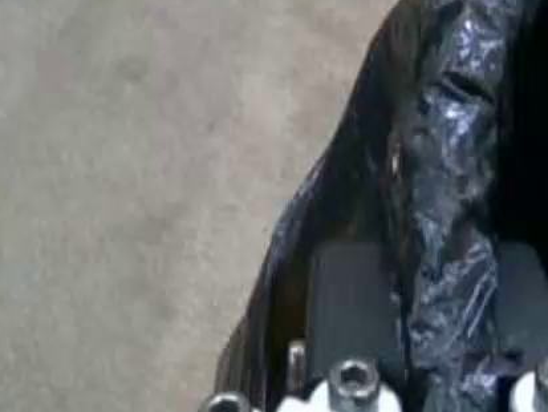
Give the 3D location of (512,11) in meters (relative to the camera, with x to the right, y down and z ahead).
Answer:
(0.046, -0.028, 0.121)

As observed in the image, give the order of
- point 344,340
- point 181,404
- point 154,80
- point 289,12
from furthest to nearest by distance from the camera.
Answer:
point 289,12
point 154,80
point 181,404
point 344,340

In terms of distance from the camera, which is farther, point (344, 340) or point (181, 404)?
point (181, 404)

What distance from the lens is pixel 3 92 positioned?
2.227 feet

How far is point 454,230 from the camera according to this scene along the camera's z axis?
103 millimetres

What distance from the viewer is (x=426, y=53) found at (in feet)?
0.391

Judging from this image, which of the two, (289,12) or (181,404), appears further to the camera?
(289,12)

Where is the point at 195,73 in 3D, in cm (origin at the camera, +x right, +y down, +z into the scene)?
(-8.4, -11.2, 75.8)

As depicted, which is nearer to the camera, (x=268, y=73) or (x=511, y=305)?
(x=511, y=305)

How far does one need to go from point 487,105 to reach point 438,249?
2.4 cm

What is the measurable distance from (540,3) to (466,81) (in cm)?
3.2

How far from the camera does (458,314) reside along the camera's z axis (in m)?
0.098

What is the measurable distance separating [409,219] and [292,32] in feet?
2.505

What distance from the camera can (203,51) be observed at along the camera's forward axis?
78.8 cm

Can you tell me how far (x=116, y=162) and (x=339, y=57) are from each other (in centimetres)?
31.9

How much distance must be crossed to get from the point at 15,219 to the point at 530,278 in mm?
550

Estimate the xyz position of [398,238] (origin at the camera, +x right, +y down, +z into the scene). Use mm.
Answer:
(22, 4, 109)

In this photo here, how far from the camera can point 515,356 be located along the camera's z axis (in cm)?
9.8

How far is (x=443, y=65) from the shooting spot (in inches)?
4.54

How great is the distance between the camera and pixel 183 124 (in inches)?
27.83

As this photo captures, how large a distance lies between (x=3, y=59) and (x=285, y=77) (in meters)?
0.303

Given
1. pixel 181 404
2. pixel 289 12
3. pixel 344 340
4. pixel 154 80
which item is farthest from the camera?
pixel 289 12

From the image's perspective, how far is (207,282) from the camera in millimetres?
593
